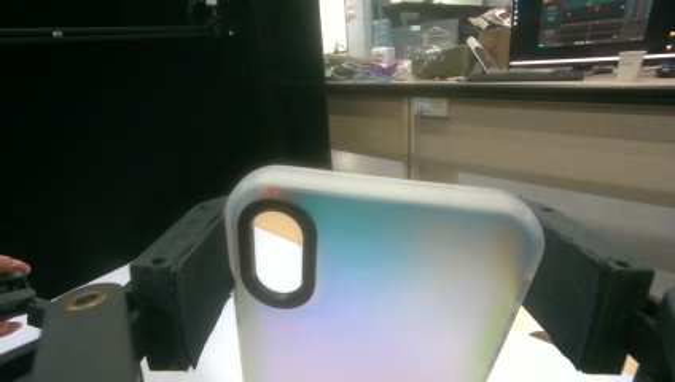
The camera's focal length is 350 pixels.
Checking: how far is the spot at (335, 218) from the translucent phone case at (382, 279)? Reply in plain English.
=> A string stretched from the spot at (335, 218) to the translucent phone case at (382, 279) would measure 1.9 centimeters.
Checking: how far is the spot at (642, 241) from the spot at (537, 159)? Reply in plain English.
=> A string stretched from the spot at (642, 241) to the spot at (537, 159) would measure 73.4 centimeters.
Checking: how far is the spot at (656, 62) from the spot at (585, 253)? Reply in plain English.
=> A string stretched from the spot at (656, 62) to the spot at (585, 253) would measure 186.6 centimeters.
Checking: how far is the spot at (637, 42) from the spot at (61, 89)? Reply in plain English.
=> A string stretched from the spot at (637, 42) to the spot at (61, 89) would measure 208.8 centimeters.
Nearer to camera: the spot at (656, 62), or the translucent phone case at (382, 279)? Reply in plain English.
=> Weighing the spot at (656, 62) against the translucent phone case at (382, 279) for camera distance, the nearer is the translucent phone case at (382, 279).
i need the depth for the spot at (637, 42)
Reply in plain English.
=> Measured from the camera, the spot at (637, 42) is 140.6 centimeters away.
